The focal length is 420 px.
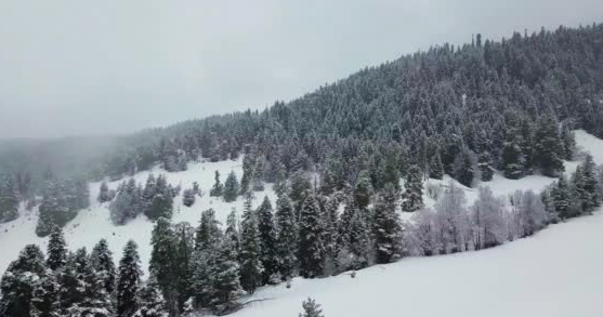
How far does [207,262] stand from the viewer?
178 ft

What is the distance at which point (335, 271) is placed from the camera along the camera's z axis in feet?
207

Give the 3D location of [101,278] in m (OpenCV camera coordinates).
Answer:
(-19.43, 11.68, 40.95)

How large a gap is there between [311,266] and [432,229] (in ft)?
69.2

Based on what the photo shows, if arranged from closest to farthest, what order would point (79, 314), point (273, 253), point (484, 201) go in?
point (79, 314)
point (273, 253)
point (484, 201)

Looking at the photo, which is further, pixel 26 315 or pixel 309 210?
pixel 309 210

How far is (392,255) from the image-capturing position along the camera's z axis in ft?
212

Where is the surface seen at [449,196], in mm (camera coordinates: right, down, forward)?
(26068, 6685, 73132)

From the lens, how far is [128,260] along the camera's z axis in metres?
45.4

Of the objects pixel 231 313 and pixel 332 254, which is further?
pixel 332 254

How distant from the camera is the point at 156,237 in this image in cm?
5465

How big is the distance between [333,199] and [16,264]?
48384 mm

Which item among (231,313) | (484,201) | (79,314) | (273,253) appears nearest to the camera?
(79,314)

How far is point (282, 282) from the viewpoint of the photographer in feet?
195

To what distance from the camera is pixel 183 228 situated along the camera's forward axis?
199ft

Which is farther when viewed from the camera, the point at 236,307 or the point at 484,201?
the point at 484,201

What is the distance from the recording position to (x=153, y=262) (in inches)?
2119

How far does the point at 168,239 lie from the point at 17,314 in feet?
59.3

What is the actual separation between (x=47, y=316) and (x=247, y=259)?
25.6 meters

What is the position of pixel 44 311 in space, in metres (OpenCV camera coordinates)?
(-21.10, 12.57, 34.79)

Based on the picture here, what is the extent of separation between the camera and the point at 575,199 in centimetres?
7883

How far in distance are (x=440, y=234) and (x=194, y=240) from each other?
3892cm

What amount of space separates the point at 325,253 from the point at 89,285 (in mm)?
32771
